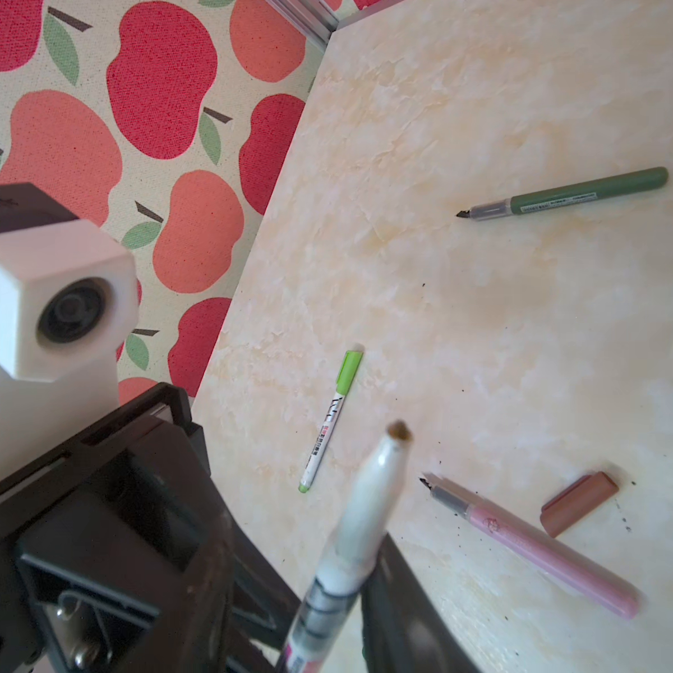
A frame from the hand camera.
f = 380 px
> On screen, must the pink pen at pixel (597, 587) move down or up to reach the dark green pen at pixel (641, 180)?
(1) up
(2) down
1
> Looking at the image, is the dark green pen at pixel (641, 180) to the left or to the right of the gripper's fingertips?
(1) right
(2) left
1
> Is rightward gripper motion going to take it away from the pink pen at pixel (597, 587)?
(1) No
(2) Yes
1
